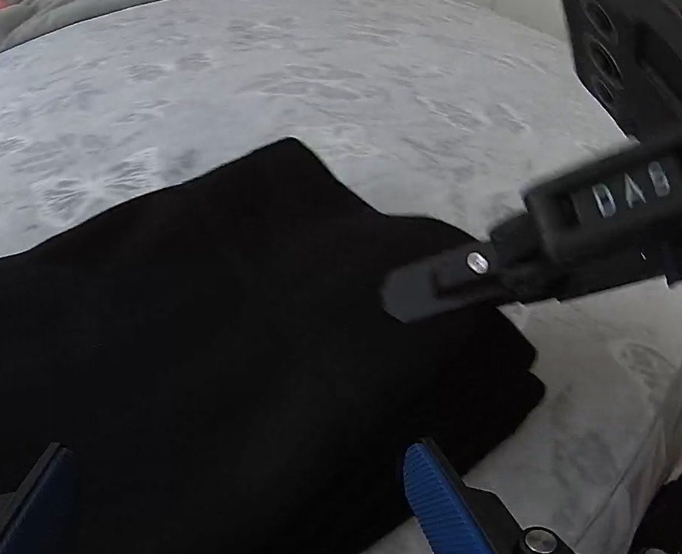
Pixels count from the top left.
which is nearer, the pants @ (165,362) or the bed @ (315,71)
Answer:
The pants
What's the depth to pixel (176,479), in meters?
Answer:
~0.143 meters
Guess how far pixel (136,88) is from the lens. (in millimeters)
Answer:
~476 millimeters
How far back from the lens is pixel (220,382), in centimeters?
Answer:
~17.2 centimeters
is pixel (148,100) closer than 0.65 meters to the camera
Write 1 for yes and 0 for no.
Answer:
1
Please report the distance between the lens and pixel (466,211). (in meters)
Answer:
~0.313 meters
